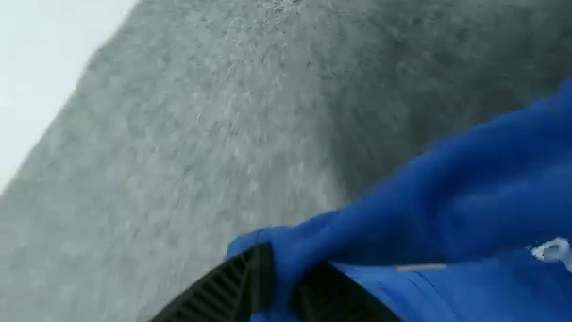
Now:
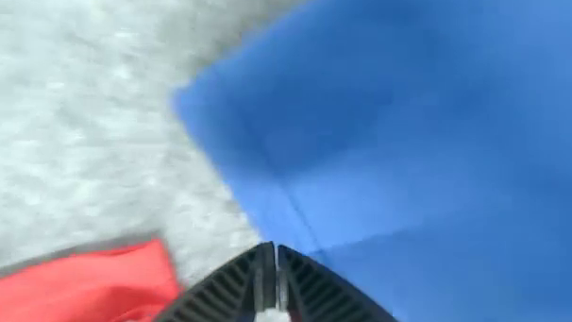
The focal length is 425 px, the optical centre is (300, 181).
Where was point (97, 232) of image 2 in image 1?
hidden
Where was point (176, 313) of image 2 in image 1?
on the gripper
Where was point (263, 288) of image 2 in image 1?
on the gripper
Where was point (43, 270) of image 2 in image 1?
hidden
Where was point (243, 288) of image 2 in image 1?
on the gripper
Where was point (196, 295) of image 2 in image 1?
on the gripper
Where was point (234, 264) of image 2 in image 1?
on the gripper
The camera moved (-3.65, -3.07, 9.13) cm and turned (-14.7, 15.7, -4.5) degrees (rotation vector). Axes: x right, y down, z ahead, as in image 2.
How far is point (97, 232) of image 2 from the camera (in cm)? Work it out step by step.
Same point in image 1: hidden, so can't triangulate
Depth ≈ 17.6 cm
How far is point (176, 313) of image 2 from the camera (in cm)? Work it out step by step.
Same point in image 1: it moves with the camera, so can't triangulate
Depth ≈ 9.7 cm
